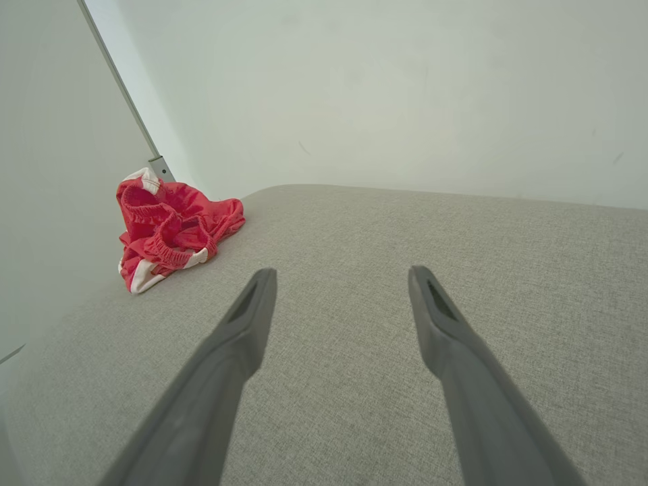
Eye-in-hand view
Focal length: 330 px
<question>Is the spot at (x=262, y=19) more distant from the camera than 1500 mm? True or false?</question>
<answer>False.</answer>
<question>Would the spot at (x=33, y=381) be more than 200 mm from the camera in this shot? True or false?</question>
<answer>True.</answer>
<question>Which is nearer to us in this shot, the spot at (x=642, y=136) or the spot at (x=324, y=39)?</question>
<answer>The spot at (x=642, y=136).</answer>
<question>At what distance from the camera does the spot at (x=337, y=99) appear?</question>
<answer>Estimated at 649 mm.</answer>
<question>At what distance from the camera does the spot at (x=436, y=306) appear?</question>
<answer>87 mm, roughly.</answer>
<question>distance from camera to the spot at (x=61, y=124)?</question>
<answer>It's 903 mm away.</answer>
